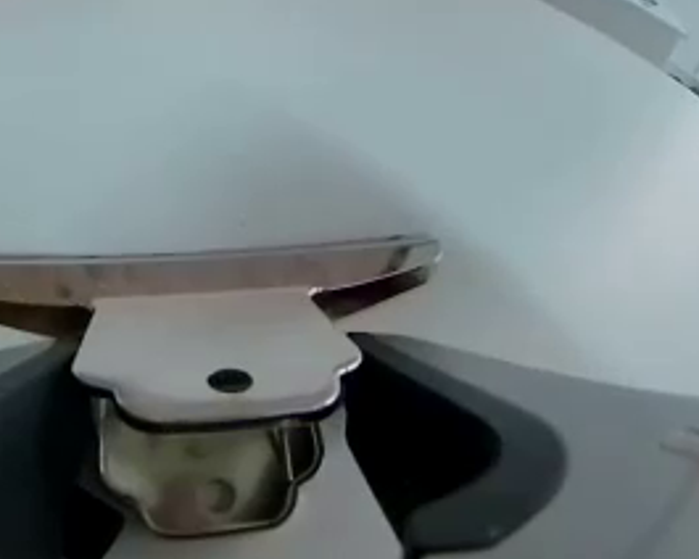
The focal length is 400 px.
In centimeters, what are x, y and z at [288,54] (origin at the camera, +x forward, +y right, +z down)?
(22.5, -3.2, -14.1)

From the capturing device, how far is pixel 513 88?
29.0 centimetres

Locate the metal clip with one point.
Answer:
(180, 275)

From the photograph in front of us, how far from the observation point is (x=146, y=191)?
0.138 metres

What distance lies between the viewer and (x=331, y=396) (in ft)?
0.247

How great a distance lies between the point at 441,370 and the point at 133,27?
26.0cm

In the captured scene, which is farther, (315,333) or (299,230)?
(299,230)

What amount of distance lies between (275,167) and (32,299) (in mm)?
112

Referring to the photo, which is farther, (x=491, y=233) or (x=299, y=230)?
(x=491, y=233)

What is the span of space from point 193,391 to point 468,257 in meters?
0.134

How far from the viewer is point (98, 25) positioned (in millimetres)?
186

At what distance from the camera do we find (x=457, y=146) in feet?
0.718

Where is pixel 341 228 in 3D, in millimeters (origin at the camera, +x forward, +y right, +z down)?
(161, -3, -20)

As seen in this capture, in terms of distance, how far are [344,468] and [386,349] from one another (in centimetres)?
4.7

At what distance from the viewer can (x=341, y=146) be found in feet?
0.619

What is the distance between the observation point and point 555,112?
28.9cm

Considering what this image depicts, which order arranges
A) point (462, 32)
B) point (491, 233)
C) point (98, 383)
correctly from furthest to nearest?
point (462, 32) → point (491, 233) → point (98, 383)

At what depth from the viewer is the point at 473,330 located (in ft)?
0.516
